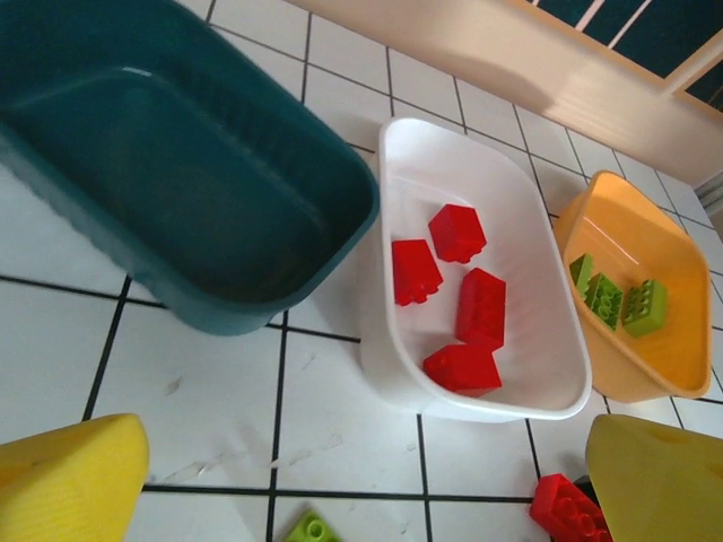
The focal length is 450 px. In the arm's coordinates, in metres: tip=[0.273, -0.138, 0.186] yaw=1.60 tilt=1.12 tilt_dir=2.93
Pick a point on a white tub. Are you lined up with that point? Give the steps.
White tub: pixel (531, 395)
Spot straight below the gripper: (205, 517)
Offset right in the picture ≈ 0.218 m
Offset up in the picture ≈ 0.091 m
Picture right, in the arm's axes = (cos(yaw), sin(yaw)) = (cos(1.60), sin(1.60)) = (-0.029, 1.000)
Picture up, in the arm's axes = (-sin(yaw), cos(yaw)) = (-1.000, -0.029)
Move = offset right × picture right + offset up × picture up = 0.218 × (-0.029, 1.000) + 0.091 × (-1.000, -0.029) = (-0.097, 0.215) m
Goal = tip + move = (0.273, -0.138) + (-0.097, 0.215) = (0.176, 0.077) m
Distance to move = √((-0.097)² + 0.215²) = 0.236 m
Lined up (within 0.02 m)? 0.236 ≥ 0.02, so no
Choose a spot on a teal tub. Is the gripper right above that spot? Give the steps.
Teal tub: pixel (170, 146)
Spot straight below the gripper: (205, 517)
Offset right in the picture ≈ -0.074 m
Offset up in the picture ≈ 0.237 m
Picture right, in the arm's axes = (cos(yaw), sin(yaw)) = (cos(1.60), sin(1.60)) = (-0.029, 1.000)
Picture up, in the arm's axes = (-sin(yaw), cos(yaw)) = (-1.000, -0.029)
Move = offset right × picture right + offset up × picture up = -0.074 × (-0.029, 1.000) + 0.237 × (-1.000, -0.029) = (-0.235, -0.081) m
Goal = tip + move = (0.273, -0.138) + (-0.235, -0.081) = (0.038, -0.219) m
Distance to move = √((-0.235)² + (-0.081)²) = 0.249 m
Lined up (within 0.02 m)? 0.249 ≥ 0.02, so no
